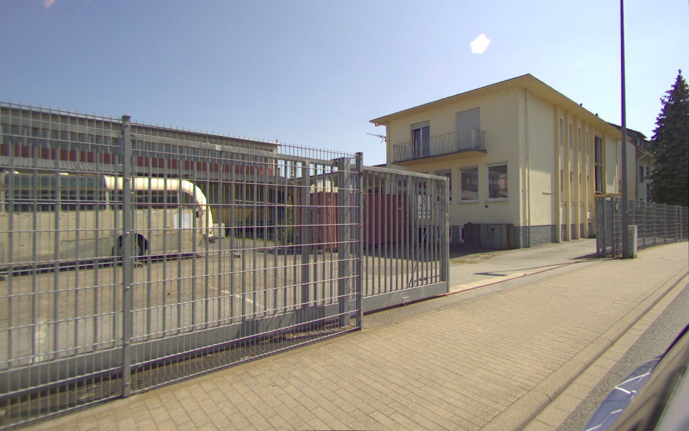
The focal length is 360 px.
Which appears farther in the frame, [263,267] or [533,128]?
[533,128]

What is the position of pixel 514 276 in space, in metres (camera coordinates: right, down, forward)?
(4.05, 1.45, 8.25)

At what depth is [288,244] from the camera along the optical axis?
11.9ft

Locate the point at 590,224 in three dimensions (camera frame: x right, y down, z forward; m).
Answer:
(15.34, 0.79, 21.84)

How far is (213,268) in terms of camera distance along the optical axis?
10.3 m

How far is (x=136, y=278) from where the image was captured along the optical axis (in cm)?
855

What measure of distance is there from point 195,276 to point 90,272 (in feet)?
13.8

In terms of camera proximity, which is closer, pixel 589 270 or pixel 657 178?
pixel 589 270

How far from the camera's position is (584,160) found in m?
21.9

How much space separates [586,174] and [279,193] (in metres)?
24.0

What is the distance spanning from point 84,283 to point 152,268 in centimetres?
289

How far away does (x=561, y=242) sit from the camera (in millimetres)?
17803

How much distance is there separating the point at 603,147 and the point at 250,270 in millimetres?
26331

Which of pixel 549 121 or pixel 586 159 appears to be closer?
pixel 549 121

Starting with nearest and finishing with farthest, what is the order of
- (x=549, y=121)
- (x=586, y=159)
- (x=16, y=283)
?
(x=16, y=283) → (x=549, y=121) → (x=586, y=159)

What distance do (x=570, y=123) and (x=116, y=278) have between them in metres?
22.3

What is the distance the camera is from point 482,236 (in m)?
16.6

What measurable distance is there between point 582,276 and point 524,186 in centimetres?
875

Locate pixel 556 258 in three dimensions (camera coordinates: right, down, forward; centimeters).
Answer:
(728, 153, 1196)

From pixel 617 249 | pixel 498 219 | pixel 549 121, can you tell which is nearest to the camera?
pixel 617 249

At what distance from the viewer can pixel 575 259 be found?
453 inches

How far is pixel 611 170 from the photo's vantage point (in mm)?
25881

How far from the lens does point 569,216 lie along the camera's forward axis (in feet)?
65.1
